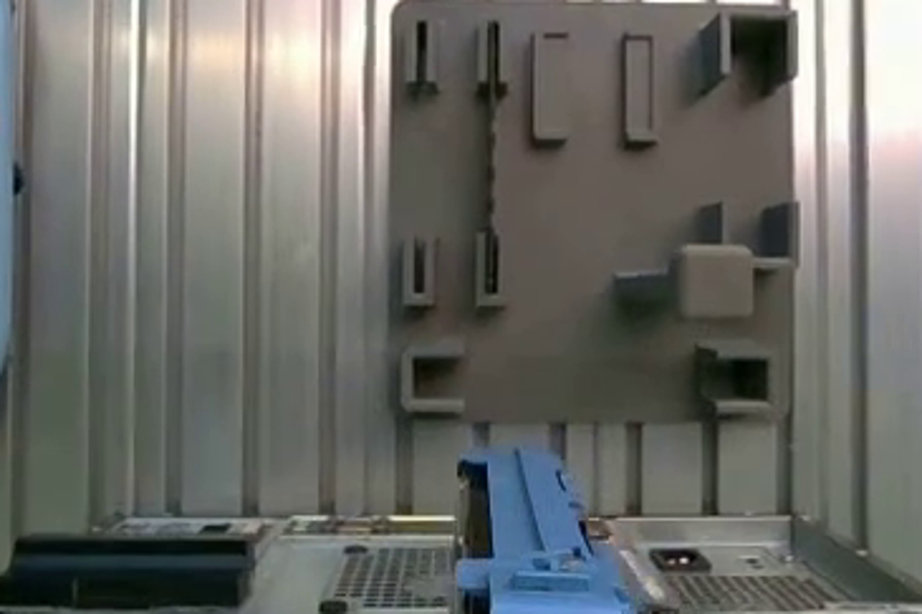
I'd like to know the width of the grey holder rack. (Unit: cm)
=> 19.9 cm
